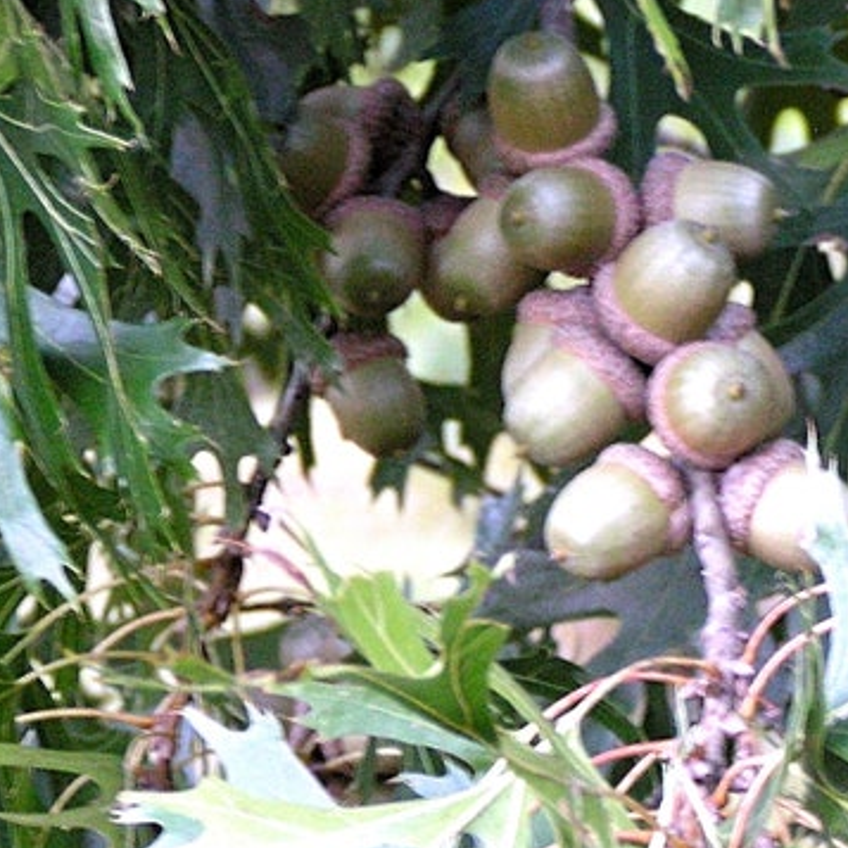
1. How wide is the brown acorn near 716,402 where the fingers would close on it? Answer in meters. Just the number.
0.017
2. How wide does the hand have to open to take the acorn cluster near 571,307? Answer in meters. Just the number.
0.059
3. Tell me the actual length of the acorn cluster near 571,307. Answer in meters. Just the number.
0.093
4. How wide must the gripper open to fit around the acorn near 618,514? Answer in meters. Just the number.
0.015
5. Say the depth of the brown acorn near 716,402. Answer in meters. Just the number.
0.412
